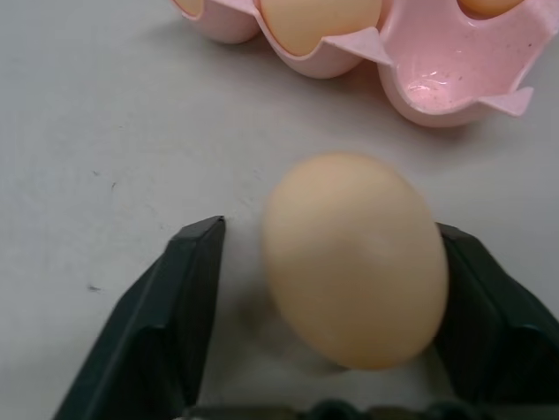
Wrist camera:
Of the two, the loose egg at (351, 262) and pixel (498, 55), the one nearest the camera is the loose egg at (351, 262).
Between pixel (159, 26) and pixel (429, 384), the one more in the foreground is pixel (429, 384).
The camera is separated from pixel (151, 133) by 11.9 centimeters.
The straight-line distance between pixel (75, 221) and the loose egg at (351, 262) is 8.3 centimeters.
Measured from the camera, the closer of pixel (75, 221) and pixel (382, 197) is pixel (382, 197).
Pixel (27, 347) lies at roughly 8.2 centimeters from the camera.
